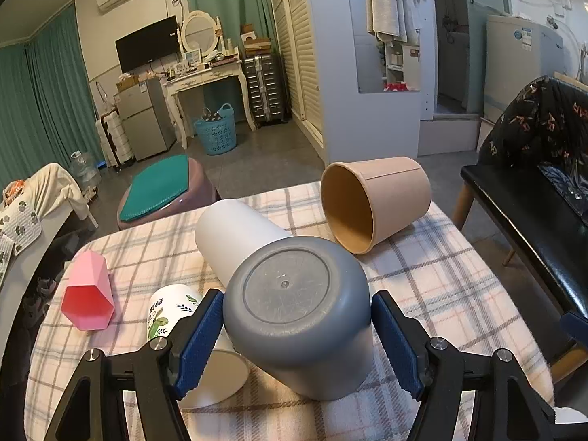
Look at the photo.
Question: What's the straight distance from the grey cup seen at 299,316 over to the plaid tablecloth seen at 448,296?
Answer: 16.8 cm

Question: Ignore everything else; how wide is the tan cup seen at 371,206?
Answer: 7.6 cm

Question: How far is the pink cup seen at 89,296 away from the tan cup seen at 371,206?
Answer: 28.8 cm

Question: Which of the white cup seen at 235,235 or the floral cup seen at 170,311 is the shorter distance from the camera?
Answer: The floral cup

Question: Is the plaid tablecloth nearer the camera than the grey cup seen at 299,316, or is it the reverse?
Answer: The grey cup

